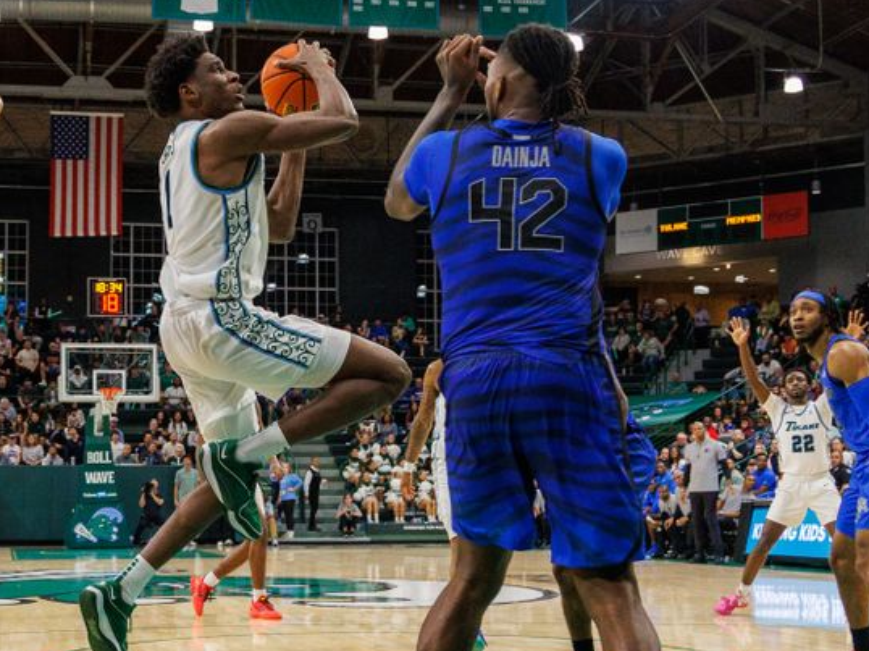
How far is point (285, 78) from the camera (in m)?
5.598
